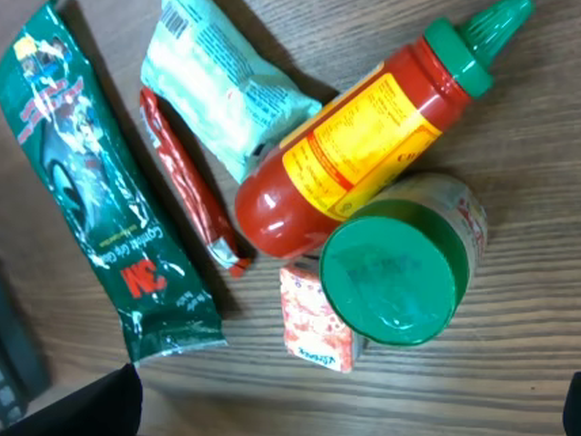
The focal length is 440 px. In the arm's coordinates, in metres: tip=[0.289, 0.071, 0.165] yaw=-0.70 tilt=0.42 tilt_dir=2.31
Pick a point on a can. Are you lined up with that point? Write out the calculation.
Can: at (403, 251)
Going straight down, the gripper lands at: (466, 212)
Gap right in the image: about -0.019 m
Gap up in the image: about -0.010 m
Image right, in the arm's axes = (cos(yaw), sin(yaw)) = (cos(-0.70), sin(-0.70)) = (0.765, -0.644)
Image up, in the arm's axes = (-sin(yaw), cos(yaw)) = (0.644, 0.765)
Move = gap right * image right + gap up * image up = -0.019 * (0.765, -0.644) + (-0.010) * (0.644, 0.765) = (-0.021, 0.005) m
Goal = tip + move = (0.289, 0.071) + (-0.021, 0.005) = (0.268, 0.076) m
Length of the move = sqrt((-0.021)^2 + 0.005^2) = 0.022 m
Lined up (within 0.02 m)? 0.022 >= 0.02, so no
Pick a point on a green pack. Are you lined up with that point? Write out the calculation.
Green pack: at (45, 88)
Going straight down, the gripper lands at: (466, 212)
Gap right in the image: about -0.343 m
Gap up in the image: about 0.044 m
Image right, in the arm's axes = (cos(yaw), sin(yaw)) = (cos(-0.70), sin(-0.70)) = (0.765, -0.644)
Image up, in the arm's axes = (-sin(yaw), cos(yaw)) = (0.644, 0.765)
Move = gap right * image right + gap up * image up = -0.343 * (0.765, -0.644) + 0.044 * (0.644, 0.765) = (-0.234, 0.255) m
Goal = tip + move = (0.289, 0.071) + (-0.234, 0.255) = (0.055, 0.326) m
Length of the move = sqrt((-0.234)^2 + 0.255^2) = 0.346 m
Lined up (within 0.02 m)? 0.346 >= 0.02, so no
